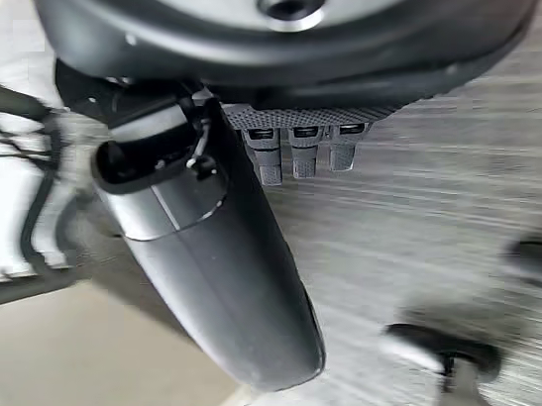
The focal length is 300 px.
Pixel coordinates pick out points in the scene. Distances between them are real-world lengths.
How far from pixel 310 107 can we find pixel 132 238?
0.165 feet

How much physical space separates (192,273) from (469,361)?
0.650 m

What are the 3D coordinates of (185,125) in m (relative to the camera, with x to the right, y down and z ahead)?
(-0.017, -0.016, 0.060)

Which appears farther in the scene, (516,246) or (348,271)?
(348,271)

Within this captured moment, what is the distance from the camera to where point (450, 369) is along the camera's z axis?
0.538 m

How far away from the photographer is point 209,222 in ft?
0.210

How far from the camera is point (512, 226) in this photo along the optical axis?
19.48 inches

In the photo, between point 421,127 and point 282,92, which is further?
point 421,127

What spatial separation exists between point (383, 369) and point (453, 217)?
0.351m

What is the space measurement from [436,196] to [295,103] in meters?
0.564

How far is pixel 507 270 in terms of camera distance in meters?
0.506

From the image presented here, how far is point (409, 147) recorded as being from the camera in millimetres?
562

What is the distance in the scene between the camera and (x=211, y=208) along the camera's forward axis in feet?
0.207

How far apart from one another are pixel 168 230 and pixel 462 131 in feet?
1.905

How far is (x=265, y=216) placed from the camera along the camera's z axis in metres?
0.076

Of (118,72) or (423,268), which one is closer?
(118,72)

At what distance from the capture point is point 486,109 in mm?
489

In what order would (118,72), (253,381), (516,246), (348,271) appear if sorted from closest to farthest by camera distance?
(118,72) < (253,381) < (516,246) < (348,271)

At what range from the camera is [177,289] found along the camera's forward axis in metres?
0.071

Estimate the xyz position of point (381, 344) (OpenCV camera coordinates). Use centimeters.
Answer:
(23.0, 29.3, 62.1)

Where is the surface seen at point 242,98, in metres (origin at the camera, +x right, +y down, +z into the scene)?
(-0.007, -0.024, 0.067)

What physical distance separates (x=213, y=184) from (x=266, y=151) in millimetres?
85

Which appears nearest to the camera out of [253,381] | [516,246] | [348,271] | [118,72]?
[118,72]
